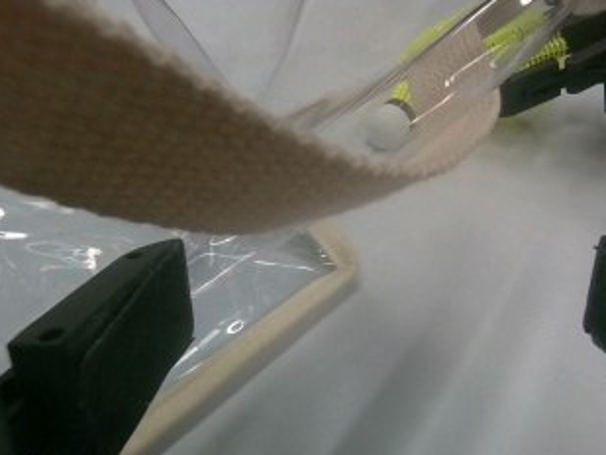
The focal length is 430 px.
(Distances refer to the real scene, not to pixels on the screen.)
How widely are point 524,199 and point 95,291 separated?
23.2 centimetres

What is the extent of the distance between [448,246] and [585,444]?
9.7cm

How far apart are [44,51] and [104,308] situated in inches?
1.69

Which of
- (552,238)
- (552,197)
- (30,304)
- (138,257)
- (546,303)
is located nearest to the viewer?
(138,257)

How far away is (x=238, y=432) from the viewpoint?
0.453ft

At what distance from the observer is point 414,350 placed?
0.538ft

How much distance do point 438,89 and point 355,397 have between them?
10.6 centimetres

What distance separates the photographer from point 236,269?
0.177 meters

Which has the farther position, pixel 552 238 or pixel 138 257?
pixel 552 238

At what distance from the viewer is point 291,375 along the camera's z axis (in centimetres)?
15.2

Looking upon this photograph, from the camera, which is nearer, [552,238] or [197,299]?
[197,299]

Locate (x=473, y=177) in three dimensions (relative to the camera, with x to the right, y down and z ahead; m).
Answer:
(0.101, -0.030, 0.242)

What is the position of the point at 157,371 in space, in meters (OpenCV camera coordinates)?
(-0.027, 0.027, 0.081)

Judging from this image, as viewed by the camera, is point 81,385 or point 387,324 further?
point 387,324

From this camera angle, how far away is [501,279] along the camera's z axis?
193 millimetres

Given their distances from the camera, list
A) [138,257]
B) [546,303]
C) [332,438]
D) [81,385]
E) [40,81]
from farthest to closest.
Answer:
[546,303], [332,438], [138,257], [81,385], [40,81]

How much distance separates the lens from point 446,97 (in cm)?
11.5

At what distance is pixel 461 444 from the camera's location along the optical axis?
0.141m

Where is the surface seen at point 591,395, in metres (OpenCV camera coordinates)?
(0.115, 0.067, 0.158)

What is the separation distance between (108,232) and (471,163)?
200 millimetres

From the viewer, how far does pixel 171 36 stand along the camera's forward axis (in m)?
0.317

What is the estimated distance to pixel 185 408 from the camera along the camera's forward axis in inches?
5.26

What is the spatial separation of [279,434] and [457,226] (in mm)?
133
